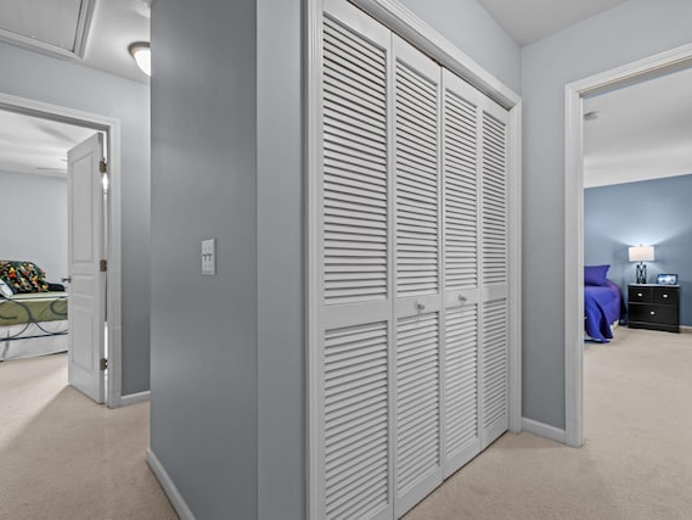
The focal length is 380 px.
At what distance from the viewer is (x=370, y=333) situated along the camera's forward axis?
146 cm

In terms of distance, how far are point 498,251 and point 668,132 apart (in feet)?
11.4

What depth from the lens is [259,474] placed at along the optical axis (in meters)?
1.12

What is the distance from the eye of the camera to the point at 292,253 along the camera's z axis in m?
1.20

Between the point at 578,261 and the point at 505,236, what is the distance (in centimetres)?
42

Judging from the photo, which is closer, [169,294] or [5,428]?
[169,294]

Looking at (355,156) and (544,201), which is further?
(544,201)

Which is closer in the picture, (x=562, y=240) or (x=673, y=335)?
(x=562, y=240)

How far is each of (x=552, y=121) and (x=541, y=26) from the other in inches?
21.7

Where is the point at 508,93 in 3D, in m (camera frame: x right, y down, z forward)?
(0.98, -1.01, 2.30)

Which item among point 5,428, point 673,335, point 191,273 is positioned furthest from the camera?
point 673,335

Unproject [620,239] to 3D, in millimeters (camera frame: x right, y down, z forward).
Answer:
(4804, -363, 6665)

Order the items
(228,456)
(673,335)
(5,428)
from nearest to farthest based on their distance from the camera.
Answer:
(228,456), (5,428), (673,335)

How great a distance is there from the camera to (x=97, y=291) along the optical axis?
9.28ft

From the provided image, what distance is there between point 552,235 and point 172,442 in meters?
2.32

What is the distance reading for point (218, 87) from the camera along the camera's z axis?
132 centimetres

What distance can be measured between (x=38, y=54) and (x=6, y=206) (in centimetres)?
485

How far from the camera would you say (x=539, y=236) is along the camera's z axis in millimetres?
2367

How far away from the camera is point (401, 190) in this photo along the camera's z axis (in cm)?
162

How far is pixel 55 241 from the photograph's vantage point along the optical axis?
646 cm

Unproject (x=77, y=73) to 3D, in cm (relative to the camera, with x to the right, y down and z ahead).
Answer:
(-188, -130, 268)

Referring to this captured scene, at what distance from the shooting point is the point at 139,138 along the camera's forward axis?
2974 millimetres

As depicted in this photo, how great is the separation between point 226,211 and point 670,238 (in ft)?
24.6
